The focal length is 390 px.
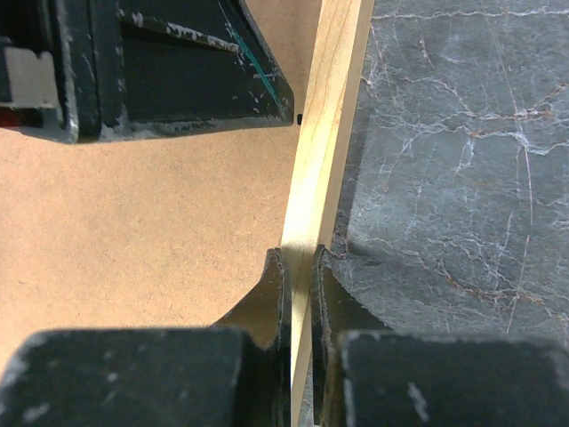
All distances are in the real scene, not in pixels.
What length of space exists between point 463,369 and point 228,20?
11.1 cm

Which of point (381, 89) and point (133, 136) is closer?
point (133, 136)

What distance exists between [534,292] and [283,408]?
10.5 centimetres

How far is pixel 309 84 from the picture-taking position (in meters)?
0.143

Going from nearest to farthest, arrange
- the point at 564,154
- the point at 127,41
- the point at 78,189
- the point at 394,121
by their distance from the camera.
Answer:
the point at 127,41
the point at 564,154
the point at 394,121
the point at 78,189

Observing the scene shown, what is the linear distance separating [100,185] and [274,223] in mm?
105

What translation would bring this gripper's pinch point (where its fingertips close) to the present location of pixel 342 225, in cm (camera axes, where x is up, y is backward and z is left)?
(1.3, -0.5, -1.6)

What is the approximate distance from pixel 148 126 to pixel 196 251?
0.331 feet

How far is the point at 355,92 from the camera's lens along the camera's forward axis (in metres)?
0.143

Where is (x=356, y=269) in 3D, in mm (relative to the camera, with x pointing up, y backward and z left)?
(-22, -152, -29)

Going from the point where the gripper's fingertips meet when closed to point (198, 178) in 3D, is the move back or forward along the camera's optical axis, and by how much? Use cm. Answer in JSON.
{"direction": "forward", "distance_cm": 3.0}

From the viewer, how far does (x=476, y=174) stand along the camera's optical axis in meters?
0.131

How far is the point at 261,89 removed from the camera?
0.128 metres

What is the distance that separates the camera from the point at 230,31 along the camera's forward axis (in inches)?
4.47

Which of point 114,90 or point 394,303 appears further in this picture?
point 394,303

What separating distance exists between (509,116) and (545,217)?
0.036 metres

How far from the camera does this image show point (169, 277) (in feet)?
0.622

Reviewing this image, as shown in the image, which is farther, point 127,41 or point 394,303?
point 394,303

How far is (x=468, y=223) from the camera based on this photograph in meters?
0.133

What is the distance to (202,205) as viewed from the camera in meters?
0.178

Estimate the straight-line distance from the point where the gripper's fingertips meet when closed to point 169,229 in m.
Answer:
0.075

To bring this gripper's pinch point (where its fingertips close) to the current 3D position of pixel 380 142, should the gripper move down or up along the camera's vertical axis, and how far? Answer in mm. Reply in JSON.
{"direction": "up", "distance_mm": 45}

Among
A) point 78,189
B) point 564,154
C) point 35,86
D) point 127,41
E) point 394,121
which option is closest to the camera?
point 35,86

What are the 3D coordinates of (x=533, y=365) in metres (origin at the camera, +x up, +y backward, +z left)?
(-0.013, -0.030, -0.021)

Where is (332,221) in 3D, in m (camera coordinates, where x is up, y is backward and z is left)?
(-0.003, -0.152, -0.019)

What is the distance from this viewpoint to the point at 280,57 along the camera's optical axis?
0.158 metres

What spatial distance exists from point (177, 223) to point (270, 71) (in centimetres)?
9.0
